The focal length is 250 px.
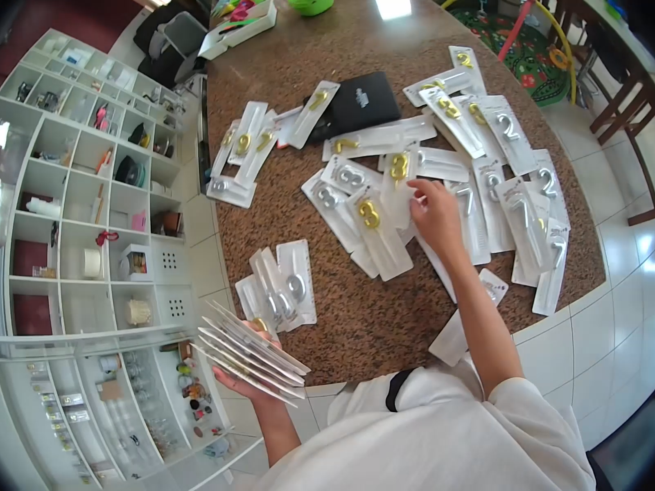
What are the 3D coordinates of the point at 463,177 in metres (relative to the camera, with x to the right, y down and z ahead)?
(0.234, -0.118, 0.379)

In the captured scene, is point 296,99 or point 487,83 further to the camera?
point 296,99

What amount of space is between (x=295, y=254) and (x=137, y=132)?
246.1 centimetres

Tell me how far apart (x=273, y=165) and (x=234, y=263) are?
232mm

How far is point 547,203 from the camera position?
0.313 meters

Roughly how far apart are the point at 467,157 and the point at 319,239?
1.018 feet

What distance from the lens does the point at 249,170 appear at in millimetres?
543

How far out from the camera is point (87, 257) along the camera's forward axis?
1141 mm

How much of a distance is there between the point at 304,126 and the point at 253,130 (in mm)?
143

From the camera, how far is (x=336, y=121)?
0.460m

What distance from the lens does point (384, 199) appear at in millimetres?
409

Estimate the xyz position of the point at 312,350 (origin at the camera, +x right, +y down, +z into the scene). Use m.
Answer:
(-0.028, 0.200, 0.449)

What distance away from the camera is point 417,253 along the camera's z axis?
400mm

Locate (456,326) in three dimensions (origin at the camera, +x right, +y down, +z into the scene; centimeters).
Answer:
(20.5, 12.7, 34.6)

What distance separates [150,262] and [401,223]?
5.627ft

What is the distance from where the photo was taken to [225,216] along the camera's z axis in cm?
55.7

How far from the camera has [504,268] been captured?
339mm

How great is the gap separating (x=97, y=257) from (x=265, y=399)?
1655mm

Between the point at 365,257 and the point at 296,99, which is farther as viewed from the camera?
the point at 296,99

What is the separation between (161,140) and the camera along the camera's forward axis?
6.263 feet
